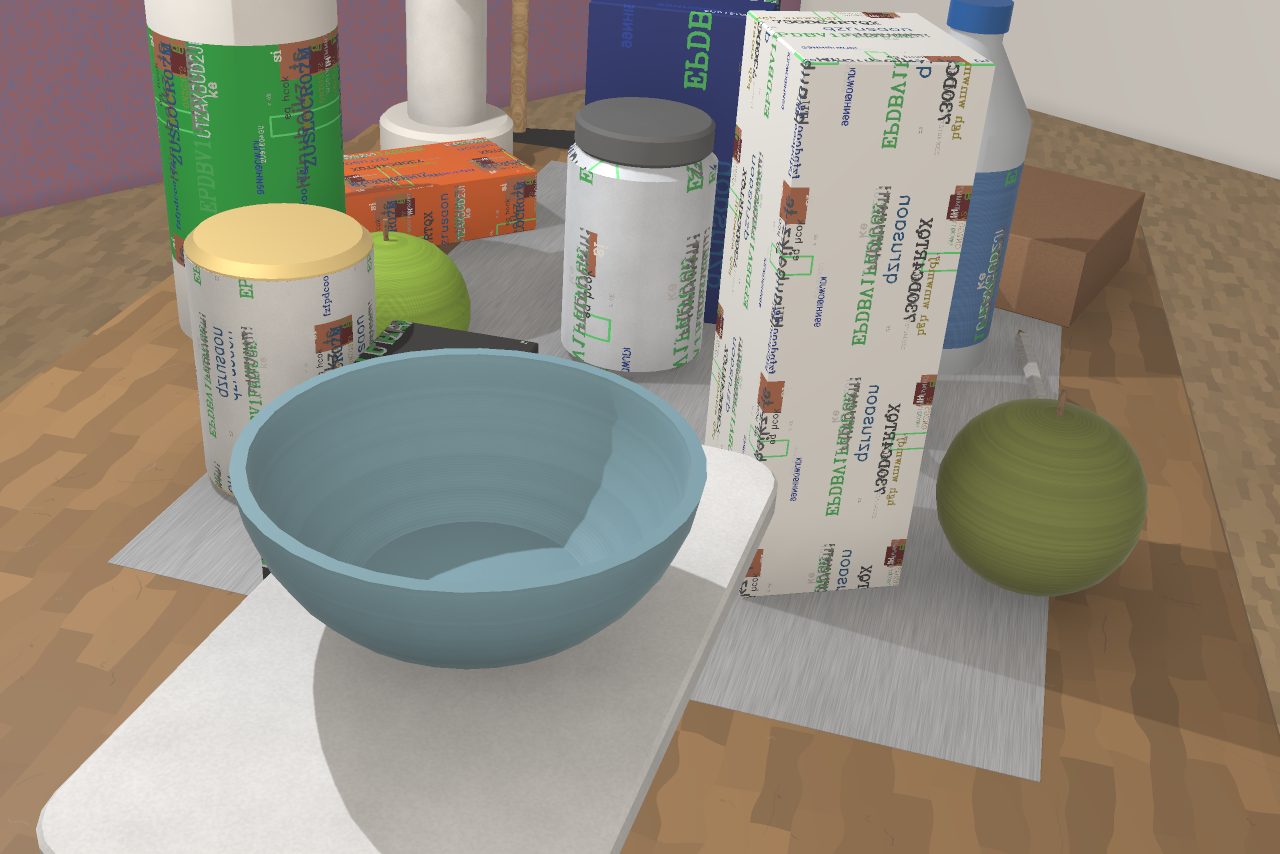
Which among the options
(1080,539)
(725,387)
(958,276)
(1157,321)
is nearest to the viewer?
(1080,539)

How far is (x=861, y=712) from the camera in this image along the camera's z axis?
1.627 feet

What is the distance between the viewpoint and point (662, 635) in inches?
11.23

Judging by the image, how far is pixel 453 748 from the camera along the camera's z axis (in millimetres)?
253

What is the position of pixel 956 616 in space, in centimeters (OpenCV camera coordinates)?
(12.4, 7.4, 54.9)

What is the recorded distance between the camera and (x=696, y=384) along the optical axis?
707mm

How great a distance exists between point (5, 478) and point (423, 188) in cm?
31.3

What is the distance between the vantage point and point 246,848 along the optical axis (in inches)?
9.03

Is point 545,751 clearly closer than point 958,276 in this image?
Yes

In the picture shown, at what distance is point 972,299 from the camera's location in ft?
2.351

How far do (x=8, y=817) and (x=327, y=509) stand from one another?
0.697 feet

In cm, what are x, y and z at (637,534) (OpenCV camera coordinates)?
(-0.1, 2.2, 29.2)

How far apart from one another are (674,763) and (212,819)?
9.93 inches

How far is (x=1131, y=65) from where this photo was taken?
408.5 centimetres

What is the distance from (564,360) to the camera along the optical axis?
1.020 ft

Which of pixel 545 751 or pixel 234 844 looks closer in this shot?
pixel 234 844

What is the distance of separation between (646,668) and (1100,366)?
1.791ft
